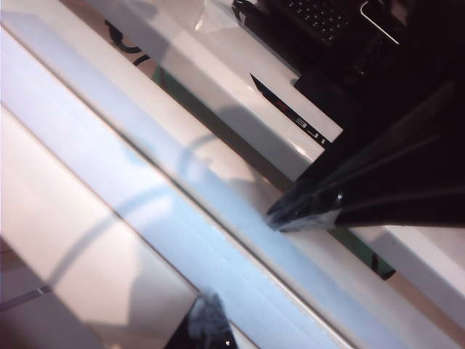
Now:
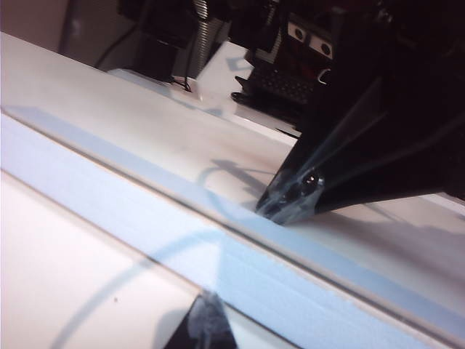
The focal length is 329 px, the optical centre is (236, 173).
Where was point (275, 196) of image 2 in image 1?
moved
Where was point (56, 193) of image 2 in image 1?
out of view
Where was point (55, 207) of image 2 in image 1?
out of view
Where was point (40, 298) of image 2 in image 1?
out of view
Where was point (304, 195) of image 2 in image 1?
moved
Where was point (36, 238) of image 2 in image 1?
out of view
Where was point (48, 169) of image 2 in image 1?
out of view
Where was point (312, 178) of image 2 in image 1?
moved
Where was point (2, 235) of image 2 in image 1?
out of view
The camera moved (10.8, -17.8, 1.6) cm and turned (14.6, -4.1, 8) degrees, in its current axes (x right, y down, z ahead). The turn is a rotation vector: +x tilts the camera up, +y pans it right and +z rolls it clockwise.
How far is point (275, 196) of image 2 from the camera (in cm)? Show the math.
Same point in image 1: it moved, so can't triangulate
Depth by eye ~ 11.0 cm
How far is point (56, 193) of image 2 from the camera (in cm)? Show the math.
Same point in image 1: out of view, so can't triangulate
Depth by eye ~ 12.0 cm
